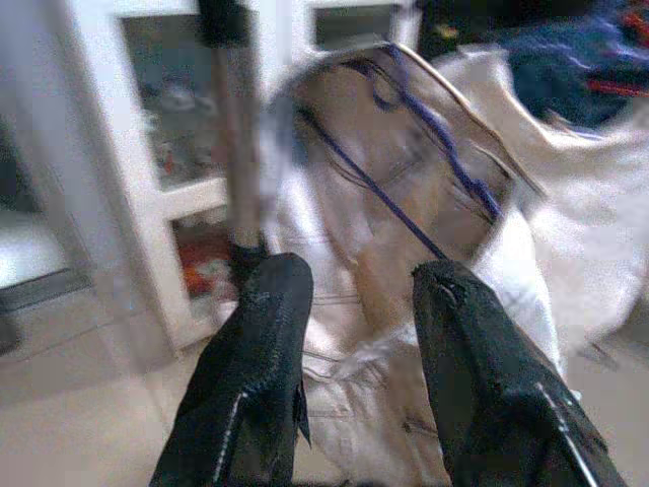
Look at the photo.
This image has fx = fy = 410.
distance from camera to the spot at pixel column 288, row 412 (cm): 6.4
the spot at pixel column 598, row 119 distance from lens (cm): 43.8
the spot at pixel column 442, row 284 observed depth (cm): 8.2
camera-to-spot at pixel column 241, row 332 distance (cm): 7.0
